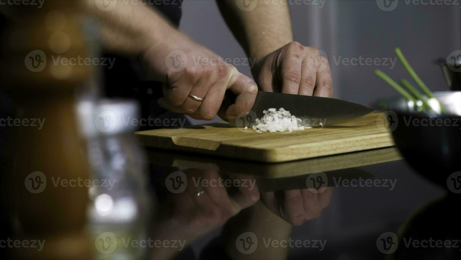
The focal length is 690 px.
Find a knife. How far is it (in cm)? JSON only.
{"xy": [300, 108], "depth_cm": 86.1}
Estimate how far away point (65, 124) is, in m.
0.437
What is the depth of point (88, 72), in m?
0.435
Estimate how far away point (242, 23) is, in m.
1.113
